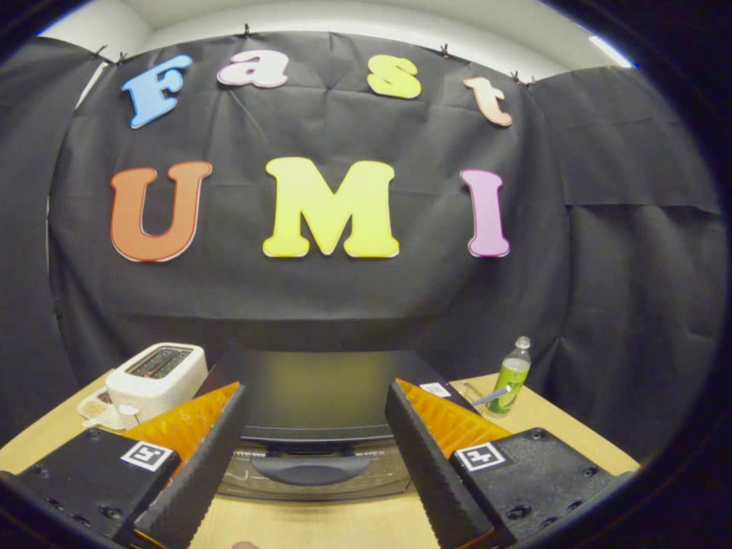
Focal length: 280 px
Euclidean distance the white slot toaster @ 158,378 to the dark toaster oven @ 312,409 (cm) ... 24.1
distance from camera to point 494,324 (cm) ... 76.4
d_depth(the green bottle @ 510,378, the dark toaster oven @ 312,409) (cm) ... 17.7
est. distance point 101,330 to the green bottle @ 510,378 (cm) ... 96.6
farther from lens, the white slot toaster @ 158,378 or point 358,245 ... point 358,245
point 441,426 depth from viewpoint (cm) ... 9.5
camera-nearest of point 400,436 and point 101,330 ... point 400,436
